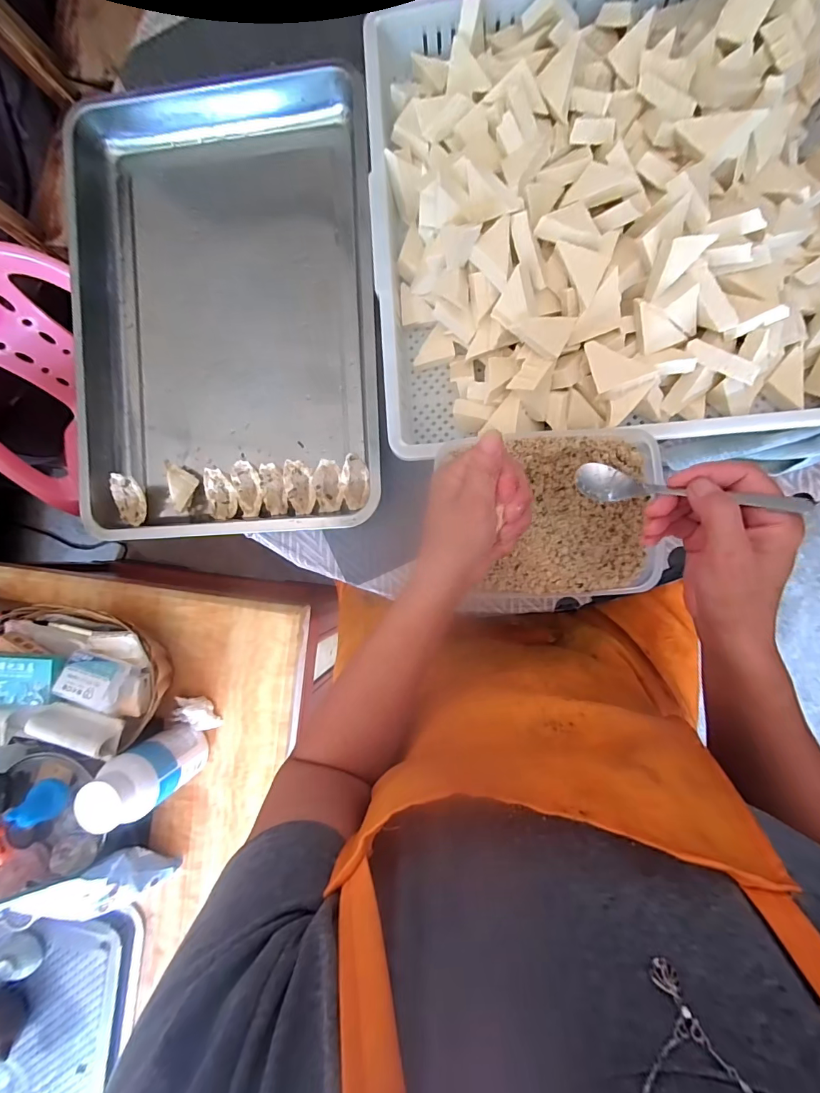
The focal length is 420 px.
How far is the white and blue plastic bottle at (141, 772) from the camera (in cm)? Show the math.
Edge pixels: (77, 824), (204, 733)
Real span ≈ 20.4 cm
Apparent span = √((204 − 77)² + (824 − 733)²) = 156 px
Distance = focal length × real span / apparent span = 420 × 20.4 / 156 = 54.9 cm
